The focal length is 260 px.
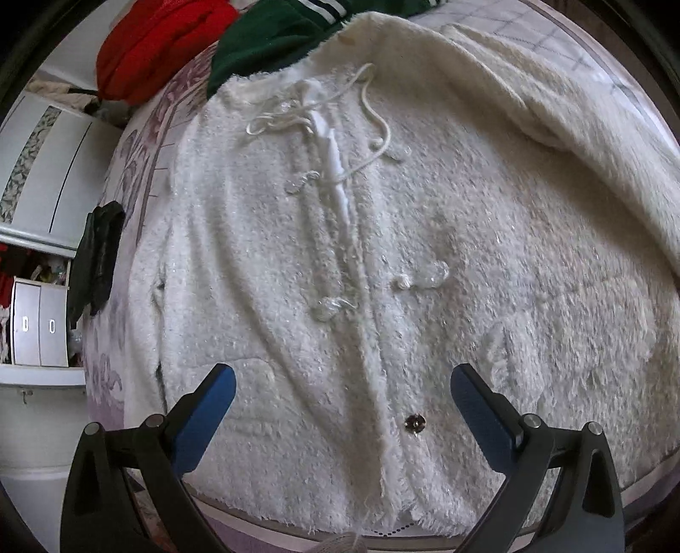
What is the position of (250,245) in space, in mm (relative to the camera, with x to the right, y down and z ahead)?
(-90, -41, 236)

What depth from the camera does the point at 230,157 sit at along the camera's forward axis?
0.886 feet

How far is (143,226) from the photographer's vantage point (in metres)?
0.376

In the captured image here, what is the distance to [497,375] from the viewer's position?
136mm

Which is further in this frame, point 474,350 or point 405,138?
point 405,138

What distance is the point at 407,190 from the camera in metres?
0.188

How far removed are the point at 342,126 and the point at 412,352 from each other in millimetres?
207

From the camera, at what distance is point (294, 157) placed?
22.6 cm

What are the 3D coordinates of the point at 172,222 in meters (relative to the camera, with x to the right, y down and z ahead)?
(-0.230, -0.089, 0.290)

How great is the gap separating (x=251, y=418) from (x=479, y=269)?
222mm

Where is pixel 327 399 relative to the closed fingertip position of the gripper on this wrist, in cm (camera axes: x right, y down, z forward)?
(-1.3, 4.5, 5.0)

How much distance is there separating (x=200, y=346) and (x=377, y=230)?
8.59 inches

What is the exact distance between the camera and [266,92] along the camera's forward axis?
261 mm

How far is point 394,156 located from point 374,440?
0.218 metres

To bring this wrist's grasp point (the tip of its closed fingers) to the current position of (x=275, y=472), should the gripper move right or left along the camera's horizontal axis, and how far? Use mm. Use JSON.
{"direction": "left", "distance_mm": 62}

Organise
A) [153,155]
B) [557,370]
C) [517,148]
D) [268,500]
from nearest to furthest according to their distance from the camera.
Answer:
[557,370], [517,148], [268,500], [153,155]

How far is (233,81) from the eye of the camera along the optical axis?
0.268 meters

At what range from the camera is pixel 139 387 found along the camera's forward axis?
29.8 cm

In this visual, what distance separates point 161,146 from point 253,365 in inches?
21.97

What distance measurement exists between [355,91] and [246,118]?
14.5 centimetres

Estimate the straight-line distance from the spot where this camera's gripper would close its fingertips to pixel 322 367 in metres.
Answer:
0.064

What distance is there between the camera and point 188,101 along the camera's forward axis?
16.79 inches

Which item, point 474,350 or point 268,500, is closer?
point 474,350

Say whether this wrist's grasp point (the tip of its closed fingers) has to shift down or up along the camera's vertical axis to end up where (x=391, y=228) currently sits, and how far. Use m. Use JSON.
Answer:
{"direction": "up", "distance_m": 0.079}

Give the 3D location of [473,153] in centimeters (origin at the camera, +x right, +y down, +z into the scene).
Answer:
(9.8, -10.4, 16.6)

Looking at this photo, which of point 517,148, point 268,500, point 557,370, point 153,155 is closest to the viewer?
point 557,370

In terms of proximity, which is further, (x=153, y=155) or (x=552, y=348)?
(x=153, y=155)
